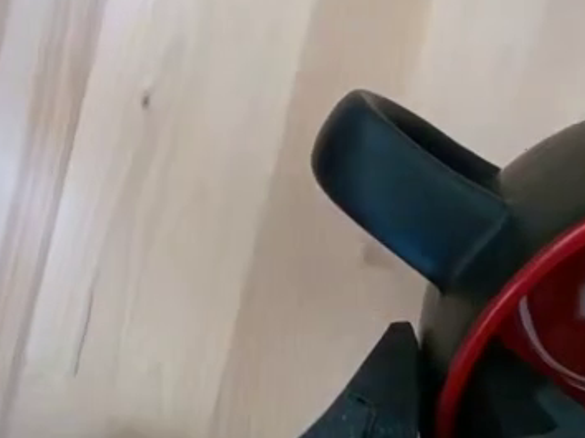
Question: Considering the gripper fingers open to 60mm, is the handle too wide to fit between them? True or false?
Answer: False

Question: In which horizontal direction must the handle be translated to be centred in the frame?
Answer: left

